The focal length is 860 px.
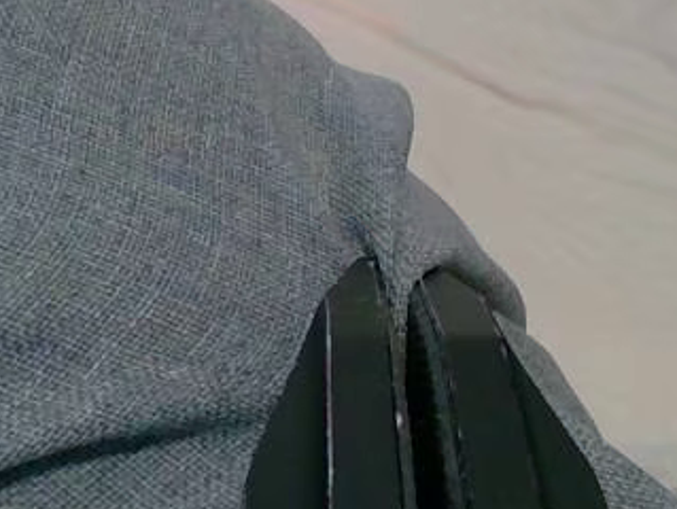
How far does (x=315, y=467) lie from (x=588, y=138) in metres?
0.682

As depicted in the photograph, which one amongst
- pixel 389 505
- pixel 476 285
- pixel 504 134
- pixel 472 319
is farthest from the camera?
pixel 504 134

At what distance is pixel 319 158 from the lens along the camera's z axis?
12.2 cm

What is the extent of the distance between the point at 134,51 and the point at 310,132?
2.7 cm

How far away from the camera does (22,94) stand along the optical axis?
107 millimetres

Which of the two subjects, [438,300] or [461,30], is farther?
[461,30]

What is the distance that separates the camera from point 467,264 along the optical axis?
0.114 meters

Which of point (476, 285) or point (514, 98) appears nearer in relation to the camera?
point (476, 285)

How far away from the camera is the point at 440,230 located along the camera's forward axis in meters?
0.115

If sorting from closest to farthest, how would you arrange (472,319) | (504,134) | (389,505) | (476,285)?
(389,505) < (472,319) < (476,285) < (504,134)

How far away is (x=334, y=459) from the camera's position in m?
0.078

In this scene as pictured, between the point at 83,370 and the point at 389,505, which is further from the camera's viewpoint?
the point at 83,370

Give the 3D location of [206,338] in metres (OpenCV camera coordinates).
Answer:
(-0.016, 0.010, 0.103)

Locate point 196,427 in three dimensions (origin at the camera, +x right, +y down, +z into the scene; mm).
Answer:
(-16, 20, 100)

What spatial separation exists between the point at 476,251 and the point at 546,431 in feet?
0.134

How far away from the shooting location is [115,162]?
10.8 centimetres

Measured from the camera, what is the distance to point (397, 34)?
2.542 ft

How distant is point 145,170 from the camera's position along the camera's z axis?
0.109 meters

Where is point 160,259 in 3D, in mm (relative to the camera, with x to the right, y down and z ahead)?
(-22, 1, 105)

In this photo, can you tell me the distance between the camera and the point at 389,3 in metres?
0.805

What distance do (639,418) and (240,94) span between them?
0.483 meters
